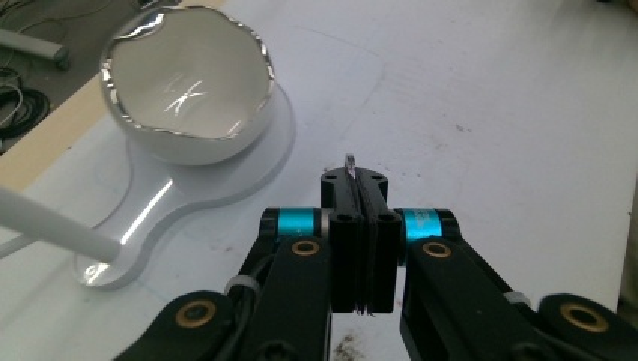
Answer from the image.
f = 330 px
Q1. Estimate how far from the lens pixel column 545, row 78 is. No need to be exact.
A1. 37 cm

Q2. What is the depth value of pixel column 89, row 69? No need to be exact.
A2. 139 cm

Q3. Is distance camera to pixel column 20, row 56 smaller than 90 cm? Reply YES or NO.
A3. NO

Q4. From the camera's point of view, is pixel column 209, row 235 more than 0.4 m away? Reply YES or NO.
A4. NO

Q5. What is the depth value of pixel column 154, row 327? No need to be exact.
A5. 5 cm

